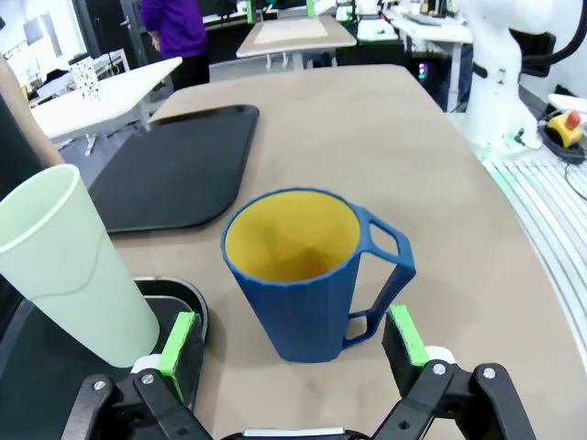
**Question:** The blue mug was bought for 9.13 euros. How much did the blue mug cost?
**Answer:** 9.13 euros

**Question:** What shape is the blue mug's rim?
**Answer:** Round

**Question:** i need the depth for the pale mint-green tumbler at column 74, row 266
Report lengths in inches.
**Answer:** 6.7

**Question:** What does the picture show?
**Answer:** A gripper with green-tipped fingers faces a blue mug with a yellow inside on a tan table, with a pale green cup and black trays to the left.

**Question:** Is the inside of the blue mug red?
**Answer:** No, the inside of the mug is yellow.

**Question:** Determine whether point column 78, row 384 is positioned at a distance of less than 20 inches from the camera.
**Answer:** Yep.

